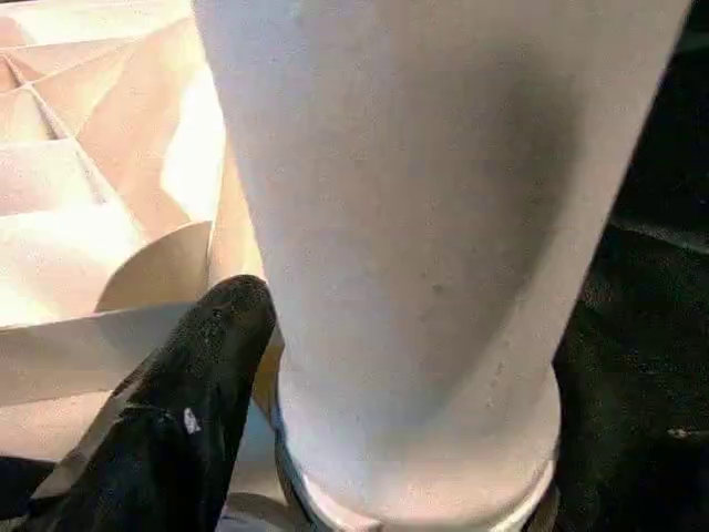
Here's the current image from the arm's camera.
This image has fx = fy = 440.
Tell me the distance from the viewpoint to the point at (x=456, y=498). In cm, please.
It's 7.1 centimetres away.

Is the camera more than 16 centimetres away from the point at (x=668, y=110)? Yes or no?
yes

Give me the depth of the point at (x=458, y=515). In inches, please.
2.9 inches.

